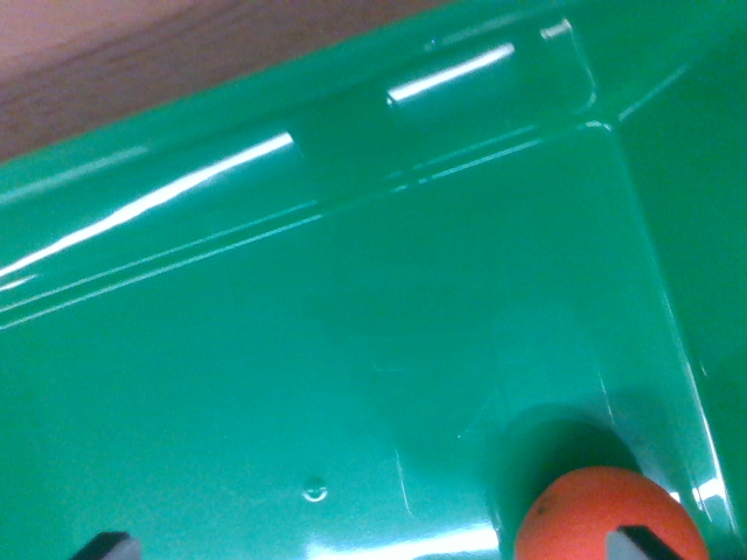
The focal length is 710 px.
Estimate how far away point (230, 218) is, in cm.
29.1
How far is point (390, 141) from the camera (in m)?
0.26
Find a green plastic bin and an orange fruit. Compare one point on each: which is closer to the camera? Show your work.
Green plastic bin: pixel (350, 350), depth ~ 31.4 cm
Orange fruit: pixel (590, 515), depth ~ 26.8 cm
Compare the depths: 26.8 < 31.4
Closer to the camera: orange fruit
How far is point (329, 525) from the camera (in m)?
0.32
